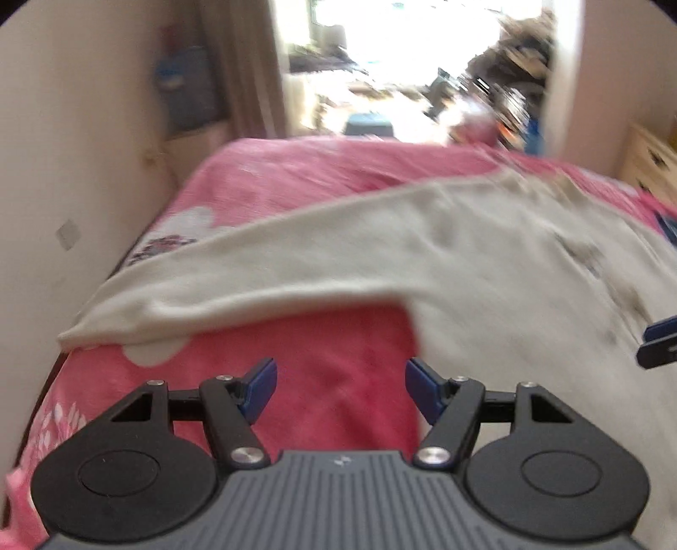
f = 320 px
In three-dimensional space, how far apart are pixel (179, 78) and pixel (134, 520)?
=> 1.547 metres or so.
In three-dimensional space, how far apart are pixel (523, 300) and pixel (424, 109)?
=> 2.101 metres or so.
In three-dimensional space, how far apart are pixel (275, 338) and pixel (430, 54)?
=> 3.077 metres or so.
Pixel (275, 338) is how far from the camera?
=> 0.252 metres or so.
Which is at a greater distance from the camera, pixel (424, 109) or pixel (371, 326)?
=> Pixel (424, 109) is farther.
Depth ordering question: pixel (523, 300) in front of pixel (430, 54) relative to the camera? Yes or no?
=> yes
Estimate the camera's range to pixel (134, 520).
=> 0.035 metres, roughly.
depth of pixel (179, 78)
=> 1.029 metres or so.
